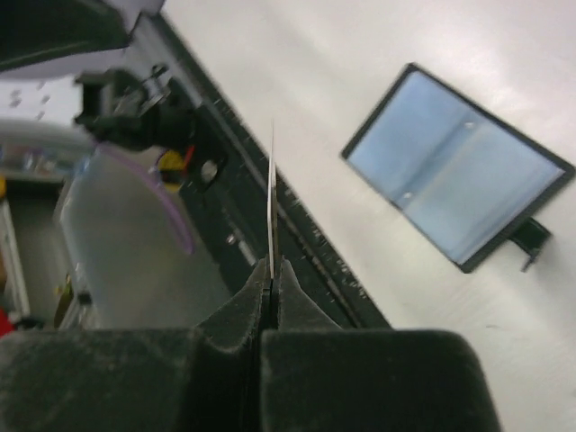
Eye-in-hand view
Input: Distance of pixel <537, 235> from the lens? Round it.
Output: 24 cm
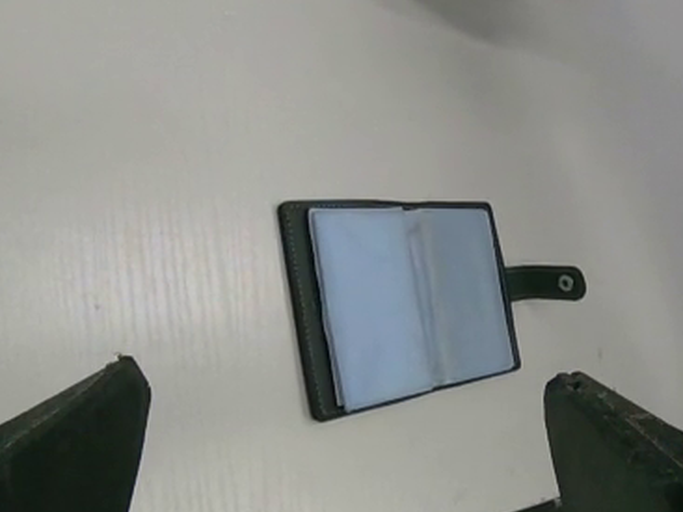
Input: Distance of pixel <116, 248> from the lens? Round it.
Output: 29 cm
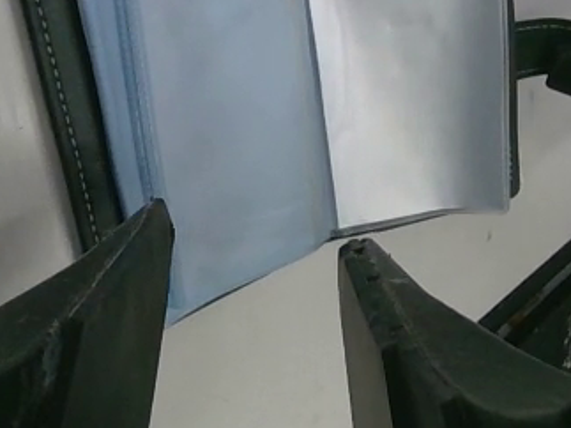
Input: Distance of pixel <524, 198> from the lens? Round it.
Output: 33 cm
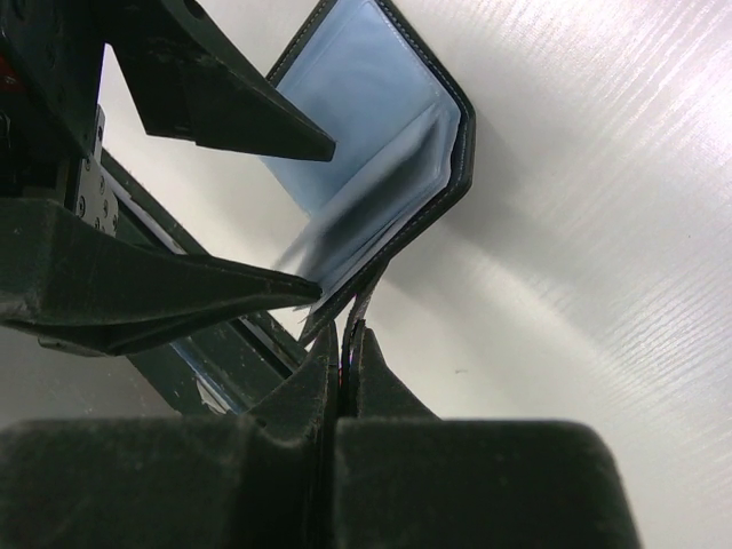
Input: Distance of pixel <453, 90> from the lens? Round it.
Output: 19 cm
